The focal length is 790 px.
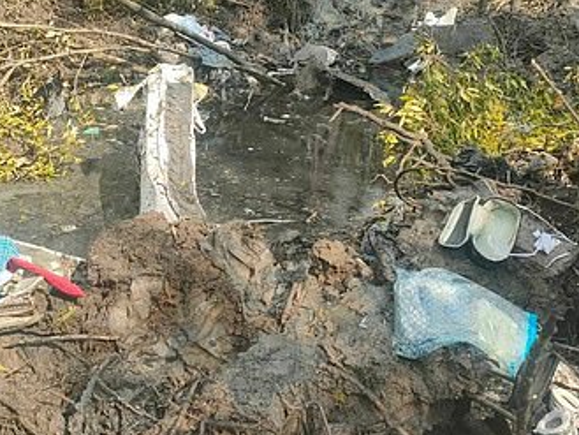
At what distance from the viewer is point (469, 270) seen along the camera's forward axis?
3.57 meters

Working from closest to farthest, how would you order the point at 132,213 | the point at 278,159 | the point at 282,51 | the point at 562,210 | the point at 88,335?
the point at 88,335 < the point at 562,210 < the point at 132,213 < the point at 278,159 < the point at 282,51

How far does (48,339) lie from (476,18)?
18.5 ft

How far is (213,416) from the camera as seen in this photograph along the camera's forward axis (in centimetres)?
273

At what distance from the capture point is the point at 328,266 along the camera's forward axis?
3486 millimetres

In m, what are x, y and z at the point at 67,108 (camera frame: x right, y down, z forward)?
(-1.84, -0.90, 6.36)

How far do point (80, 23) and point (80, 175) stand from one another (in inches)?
83.5

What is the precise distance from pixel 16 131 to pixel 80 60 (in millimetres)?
1207

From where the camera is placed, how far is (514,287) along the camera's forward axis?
3522 millimetres

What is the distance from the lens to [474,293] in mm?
3178

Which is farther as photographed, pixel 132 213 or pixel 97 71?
pixel 97 71

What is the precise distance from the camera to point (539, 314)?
340 centimetres

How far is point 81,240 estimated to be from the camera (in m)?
4.62

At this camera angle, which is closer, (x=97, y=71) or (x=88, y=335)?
(x=88, y=335)

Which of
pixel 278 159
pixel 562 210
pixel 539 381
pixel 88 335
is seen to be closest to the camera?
pixel 539 381

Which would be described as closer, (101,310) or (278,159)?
(101,310)

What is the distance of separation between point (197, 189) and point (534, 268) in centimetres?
247

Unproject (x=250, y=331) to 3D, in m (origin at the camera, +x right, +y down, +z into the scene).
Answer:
(-0.16, 0.46, 3.23)

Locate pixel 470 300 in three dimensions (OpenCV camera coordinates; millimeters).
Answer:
(684, 311, 3122)

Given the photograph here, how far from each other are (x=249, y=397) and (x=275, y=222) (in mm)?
1920

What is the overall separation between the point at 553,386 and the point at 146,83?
3.05m

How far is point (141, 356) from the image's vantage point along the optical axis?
3103 mm

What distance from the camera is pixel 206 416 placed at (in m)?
2.73
